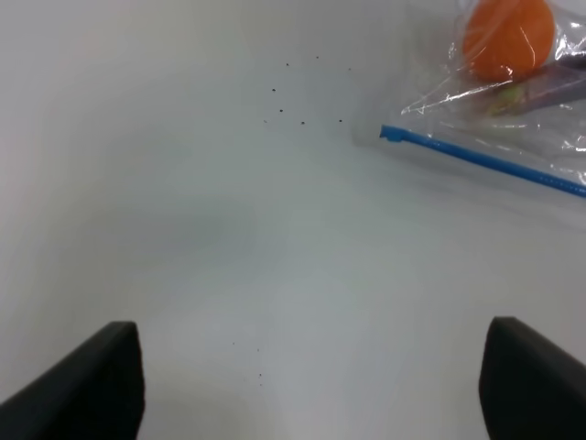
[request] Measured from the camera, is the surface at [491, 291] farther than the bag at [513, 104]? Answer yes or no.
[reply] no
